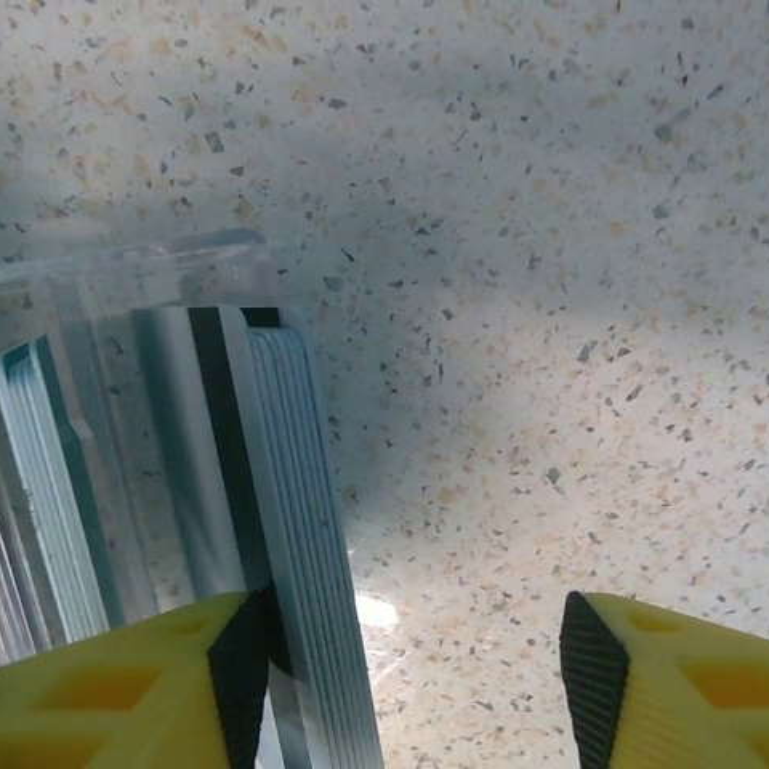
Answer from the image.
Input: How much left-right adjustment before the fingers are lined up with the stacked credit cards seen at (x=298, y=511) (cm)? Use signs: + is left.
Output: 1.6
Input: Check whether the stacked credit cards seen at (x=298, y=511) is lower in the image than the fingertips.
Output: no
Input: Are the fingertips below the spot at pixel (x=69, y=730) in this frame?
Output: no
